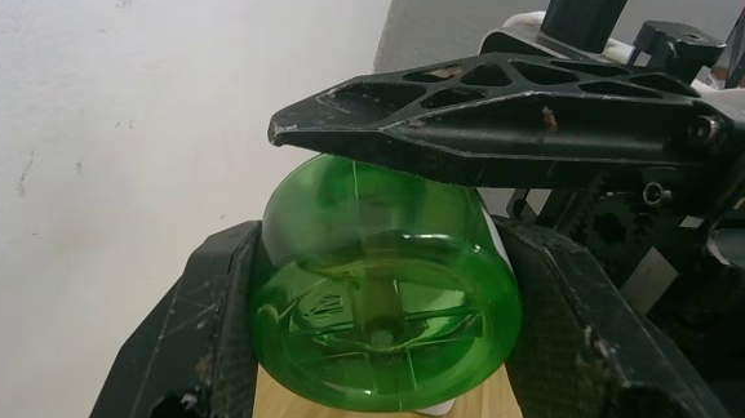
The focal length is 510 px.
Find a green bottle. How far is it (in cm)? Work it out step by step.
Position in the image: (387, 305)
Edges: (254, 267), (520, 315)
Size in the image = sqrt((520 - 254)^2 + (315 - 267)^2) = 270 px
Real size: about 4.2 cm
Depth = focal length * real size / size in the image = 510 * 4.2 / 270 = 7.9 cm
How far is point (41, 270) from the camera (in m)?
0.253
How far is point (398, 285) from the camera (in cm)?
7.6
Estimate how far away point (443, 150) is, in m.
0.074
